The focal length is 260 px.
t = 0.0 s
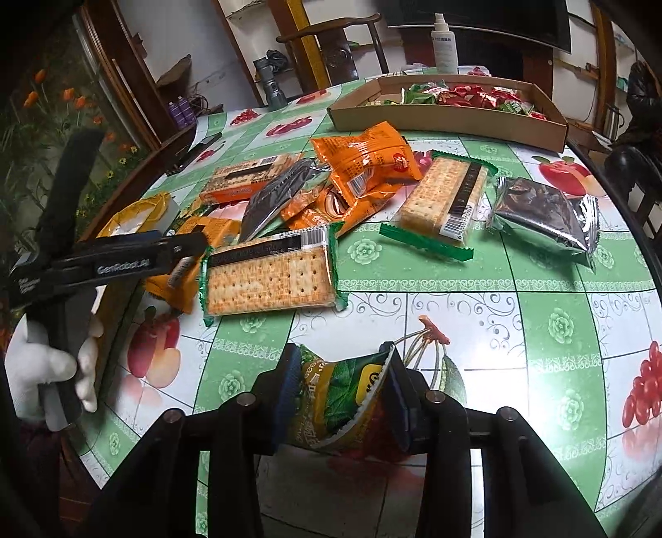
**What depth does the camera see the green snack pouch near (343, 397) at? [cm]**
9.8 cm.

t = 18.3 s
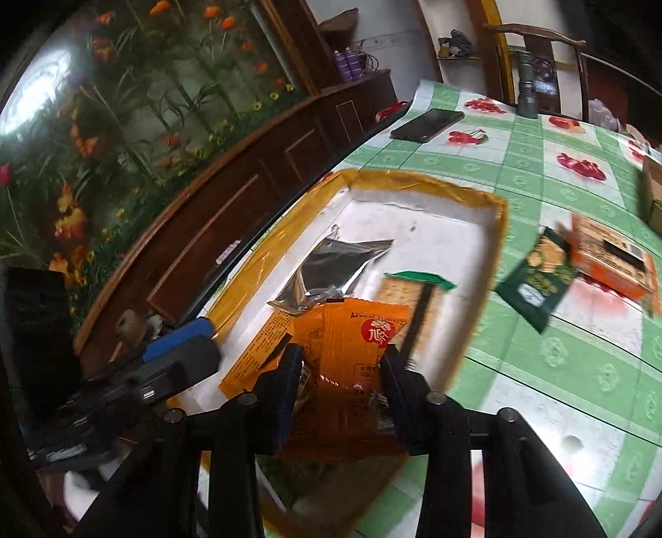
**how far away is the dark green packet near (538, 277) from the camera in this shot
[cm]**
15.3 cm.

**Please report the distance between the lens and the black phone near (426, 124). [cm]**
37.5 cm.

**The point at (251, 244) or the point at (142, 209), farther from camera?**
The point at (142, 209).

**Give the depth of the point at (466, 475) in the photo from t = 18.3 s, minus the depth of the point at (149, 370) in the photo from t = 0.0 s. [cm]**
-11.7 cm.

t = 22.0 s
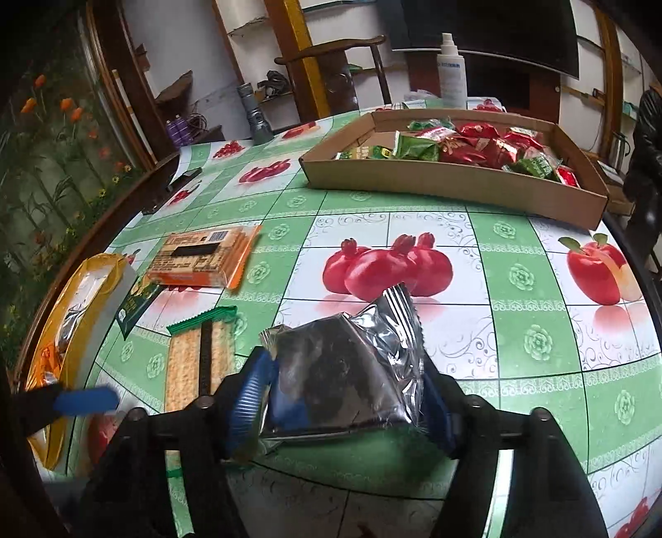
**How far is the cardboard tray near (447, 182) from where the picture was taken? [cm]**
18.7 cm.

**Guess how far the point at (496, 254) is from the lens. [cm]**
15.4 cm.

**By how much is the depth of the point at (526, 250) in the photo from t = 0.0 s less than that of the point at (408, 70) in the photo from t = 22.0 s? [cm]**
89.4 cm.

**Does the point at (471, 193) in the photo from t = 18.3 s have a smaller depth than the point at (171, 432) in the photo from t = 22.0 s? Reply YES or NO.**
NO.

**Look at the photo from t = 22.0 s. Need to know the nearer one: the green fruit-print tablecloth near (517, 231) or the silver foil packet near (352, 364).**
The silver foil packet.

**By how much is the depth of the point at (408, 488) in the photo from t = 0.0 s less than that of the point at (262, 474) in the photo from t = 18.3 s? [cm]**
4.8 cm.

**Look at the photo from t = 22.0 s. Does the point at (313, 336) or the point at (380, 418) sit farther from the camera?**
The point at (313, 336).

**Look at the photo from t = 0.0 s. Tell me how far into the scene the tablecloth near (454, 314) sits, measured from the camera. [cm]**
12.8 cm.

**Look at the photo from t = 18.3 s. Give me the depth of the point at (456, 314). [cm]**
17.2 cm.

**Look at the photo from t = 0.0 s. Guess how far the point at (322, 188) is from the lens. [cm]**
17.4 cm.

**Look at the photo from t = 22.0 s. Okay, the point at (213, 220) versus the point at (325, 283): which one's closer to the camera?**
The point at (325, 283).

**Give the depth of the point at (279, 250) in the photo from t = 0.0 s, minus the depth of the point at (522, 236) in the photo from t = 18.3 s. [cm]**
-4.0 cm.

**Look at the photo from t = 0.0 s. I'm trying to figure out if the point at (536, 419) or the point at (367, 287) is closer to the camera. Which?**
The point at (536, 419).

